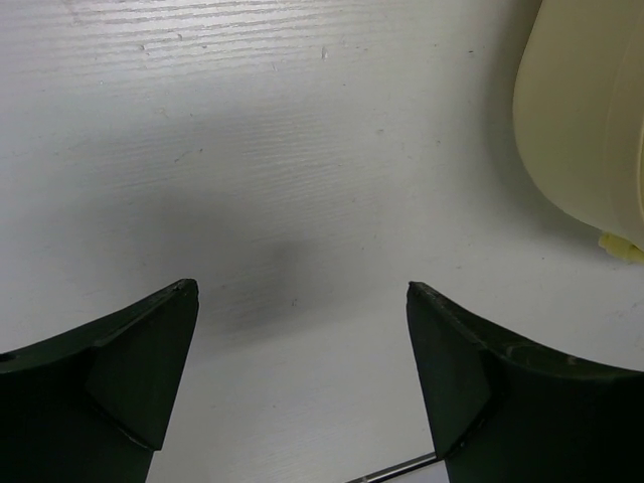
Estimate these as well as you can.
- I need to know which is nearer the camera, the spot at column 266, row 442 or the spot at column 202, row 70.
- the spot at column 202, row 70
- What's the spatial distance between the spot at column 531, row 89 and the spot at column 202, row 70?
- 16.7 cm
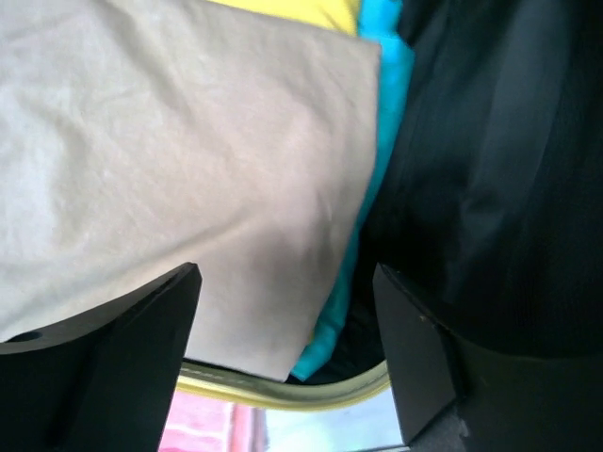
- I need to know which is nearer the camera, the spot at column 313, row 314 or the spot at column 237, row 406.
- the spot at column 313, row 314
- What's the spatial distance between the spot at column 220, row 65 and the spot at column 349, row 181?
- 10.0 cm
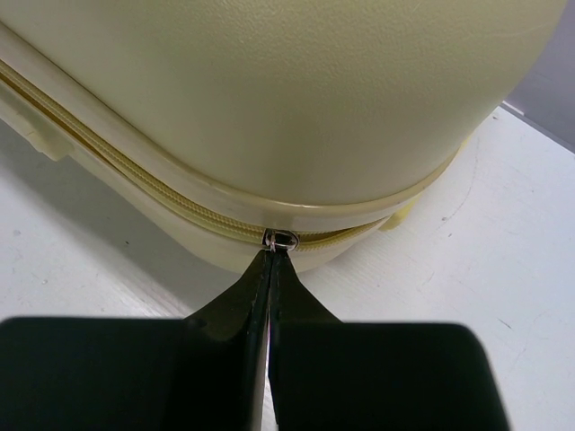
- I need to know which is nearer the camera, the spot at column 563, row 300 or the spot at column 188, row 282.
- the spot at column 188, row 282
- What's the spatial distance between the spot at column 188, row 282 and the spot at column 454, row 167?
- 26.3 cm
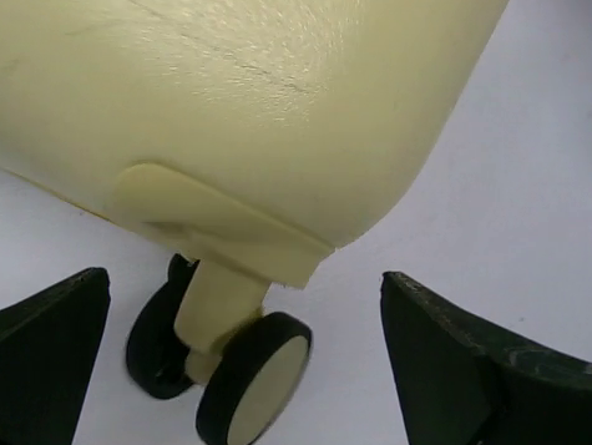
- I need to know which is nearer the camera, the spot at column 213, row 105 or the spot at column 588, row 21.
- the spot at column 213, row 105
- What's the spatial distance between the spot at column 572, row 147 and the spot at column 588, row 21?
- 10.5 cm
